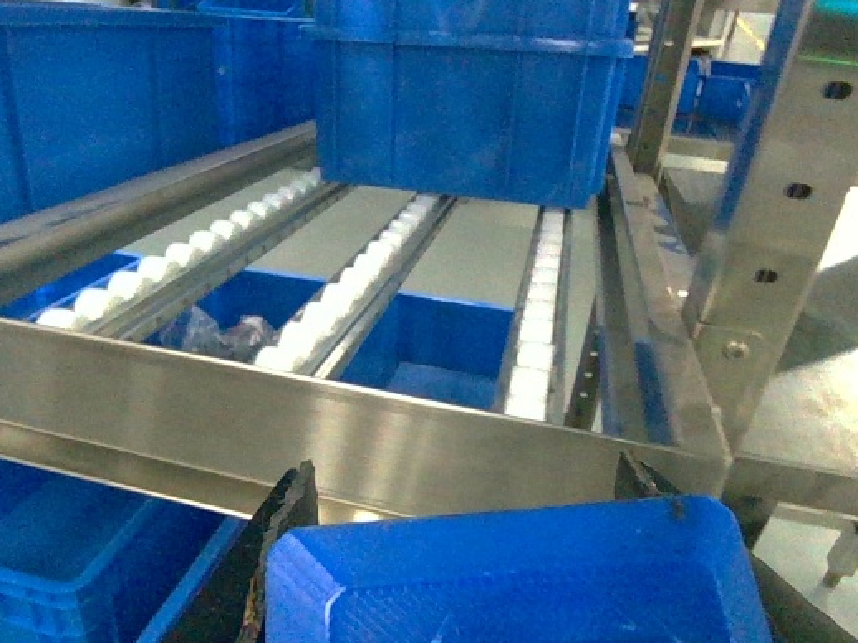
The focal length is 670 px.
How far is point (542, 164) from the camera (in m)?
0.710
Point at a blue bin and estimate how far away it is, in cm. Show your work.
Pixel: (607, 612)
Edge pixels: (267, 610), (762, 610)
Span in pixels = 762 - 267 = 495 px
Actual span ~ 4.7 cm
Depth = focal length * actual span / span in pixels = 670 * 4.7 / 495 = 6.4 cm
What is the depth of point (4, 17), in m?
0.481
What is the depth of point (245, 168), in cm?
79.0
